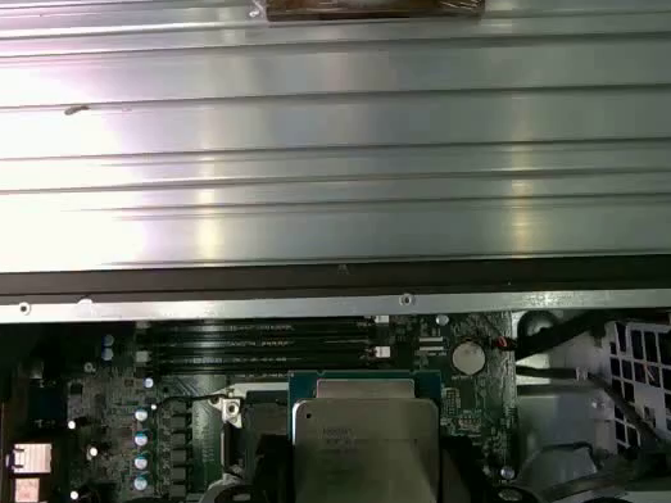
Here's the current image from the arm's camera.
What's the depth to pixel <475, 366>?
31.9cm

I'd like to know the distance between pixel <547, 392> and pixel <625, 168>.
16.7cm

For this image, determine the depth of pixel <255, 442>.
31.8cm

Can you tell how far pixel <425, 149> is from the camera?
36.4cm

How far into the scene is pixel <171, 144>, counting from the camera?
36.7cm

